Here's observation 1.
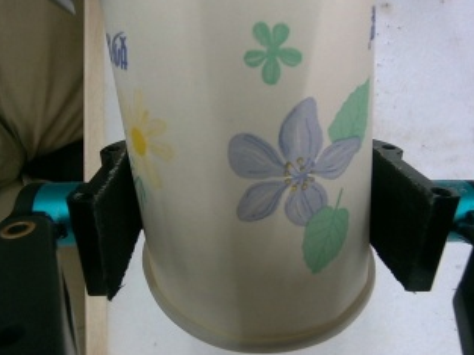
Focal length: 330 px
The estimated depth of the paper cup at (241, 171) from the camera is 70mm.
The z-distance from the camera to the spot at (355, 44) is 70mm.
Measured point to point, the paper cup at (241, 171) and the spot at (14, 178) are 358mm apart.
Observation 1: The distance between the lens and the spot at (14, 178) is 337mm.
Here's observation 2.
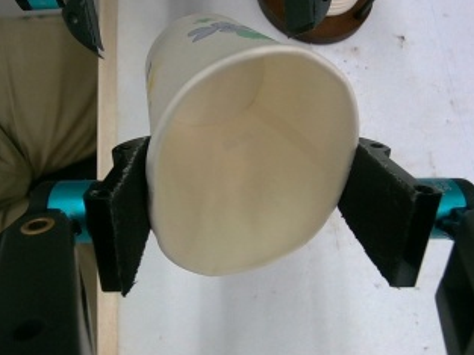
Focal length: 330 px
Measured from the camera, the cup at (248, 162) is 135mm away.
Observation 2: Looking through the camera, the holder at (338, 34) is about 296mm away.
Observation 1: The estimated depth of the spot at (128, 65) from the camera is 70mm.
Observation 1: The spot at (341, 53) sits 68mm from the camera.
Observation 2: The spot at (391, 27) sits 317mm from the camera.
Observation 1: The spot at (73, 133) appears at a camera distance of 378mm.
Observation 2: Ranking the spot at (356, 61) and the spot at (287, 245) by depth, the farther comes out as the spot at (356, 61).
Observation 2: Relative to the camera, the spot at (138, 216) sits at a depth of 83mm.
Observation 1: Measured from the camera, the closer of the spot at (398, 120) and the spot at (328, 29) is the spot at (328, 29).
